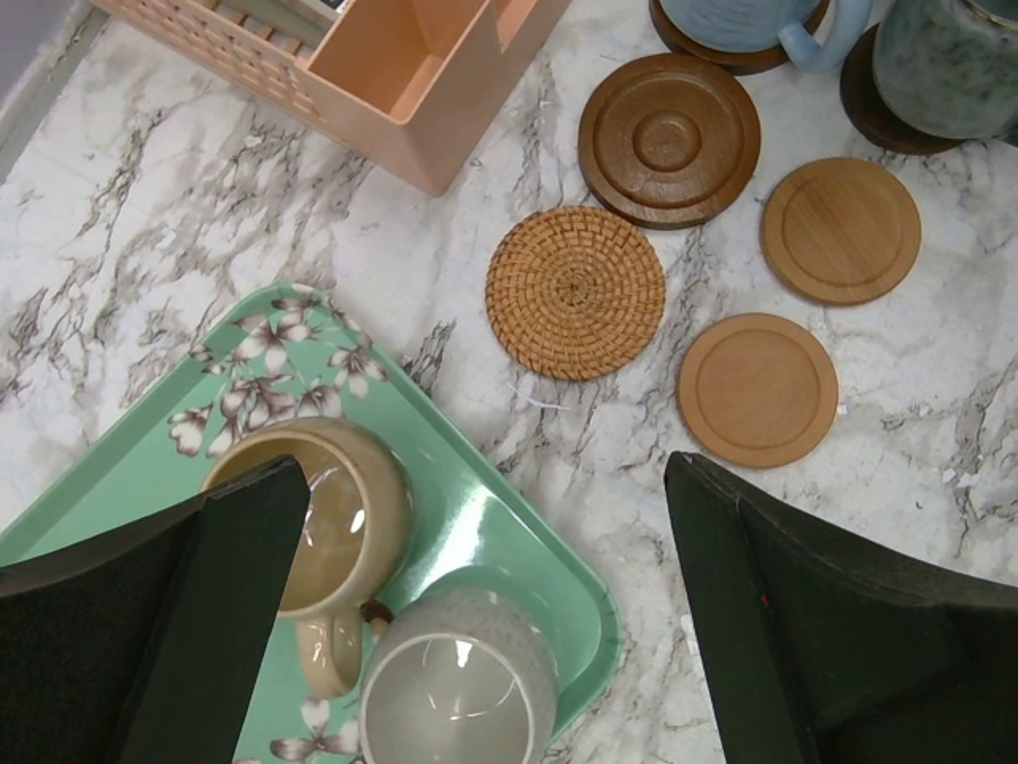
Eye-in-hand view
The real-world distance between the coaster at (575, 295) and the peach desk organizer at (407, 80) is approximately 7.0 inches.
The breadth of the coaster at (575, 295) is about 4.2 inches.
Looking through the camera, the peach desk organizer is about 15.7 inches away.
